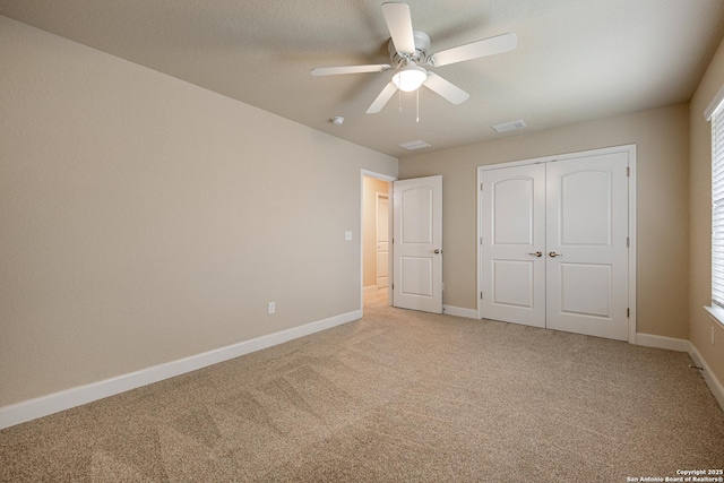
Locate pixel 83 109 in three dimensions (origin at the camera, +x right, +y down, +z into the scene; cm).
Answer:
(-199, -94, 227)

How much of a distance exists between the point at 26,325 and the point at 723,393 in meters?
4.60

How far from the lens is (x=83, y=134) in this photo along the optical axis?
7.45 feet

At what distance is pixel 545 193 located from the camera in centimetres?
404

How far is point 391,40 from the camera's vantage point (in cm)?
197

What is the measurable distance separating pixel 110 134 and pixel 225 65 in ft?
3.31

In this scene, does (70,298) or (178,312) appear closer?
(70,298)

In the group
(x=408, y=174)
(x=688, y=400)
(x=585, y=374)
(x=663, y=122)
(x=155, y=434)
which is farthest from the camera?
(x=408, y=174)

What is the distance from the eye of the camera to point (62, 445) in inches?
71.1

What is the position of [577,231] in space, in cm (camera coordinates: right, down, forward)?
(259, -12, 383)

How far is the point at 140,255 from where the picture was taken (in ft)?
8.32

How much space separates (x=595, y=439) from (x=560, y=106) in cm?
299

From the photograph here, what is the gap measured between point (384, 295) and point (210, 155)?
4.43 m

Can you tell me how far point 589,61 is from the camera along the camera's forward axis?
2.41m

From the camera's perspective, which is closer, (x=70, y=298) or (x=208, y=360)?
(x=70, y=298)

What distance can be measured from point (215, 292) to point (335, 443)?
73.3 inches

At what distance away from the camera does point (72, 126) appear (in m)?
2.23

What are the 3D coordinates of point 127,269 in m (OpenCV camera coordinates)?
(-1.82, 0.22, 2.47)

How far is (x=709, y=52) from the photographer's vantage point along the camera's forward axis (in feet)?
7.53

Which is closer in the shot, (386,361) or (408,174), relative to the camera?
(386,361)

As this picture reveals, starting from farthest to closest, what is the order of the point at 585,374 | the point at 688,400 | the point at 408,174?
the point at 408,174, the point at 585,374, the point at 688,400

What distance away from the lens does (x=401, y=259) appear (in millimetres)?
5301

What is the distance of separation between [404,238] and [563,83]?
302cm
